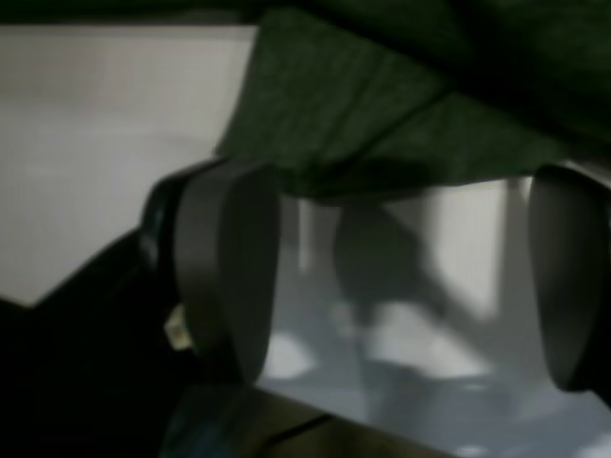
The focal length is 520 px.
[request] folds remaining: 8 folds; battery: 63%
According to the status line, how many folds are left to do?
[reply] There are 8 folds remaining.
[request] distance point [542, 101] and the point @ [549, 27]
Reply in plain English.
[reply] Between point [542, 101] and the point @ [549, 27], the distance is 17 mm.
[request] Between point [420, 431] and point [544, 55], which is nearer the lens? Reply in plain English.
[reply] Of point [544, 55] and point [420, 431], the camera is closer to point [544, 55].
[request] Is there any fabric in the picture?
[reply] Yes, there is some fabric in view.
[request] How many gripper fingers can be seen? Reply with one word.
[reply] Two
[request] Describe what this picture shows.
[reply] A dim, blurry view shows dark green cloth lying on a pale surface, with two dark gripper fingers at the left and right and shadows below the cloth.
